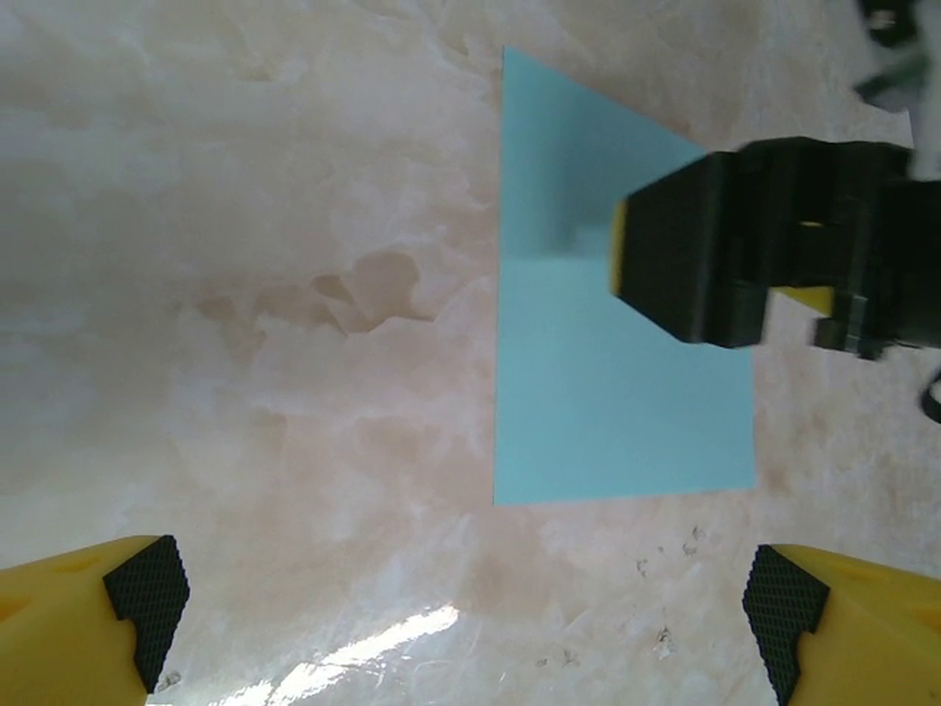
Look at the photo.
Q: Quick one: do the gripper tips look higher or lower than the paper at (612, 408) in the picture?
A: lower
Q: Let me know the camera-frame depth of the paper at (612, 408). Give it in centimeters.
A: approx. 26 cm
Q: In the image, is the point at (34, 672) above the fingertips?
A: no
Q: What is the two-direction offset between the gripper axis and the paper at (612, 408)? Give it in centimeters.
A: right by 7 cm, down by 6 cm
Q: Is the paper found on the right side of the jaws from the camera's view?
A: yes
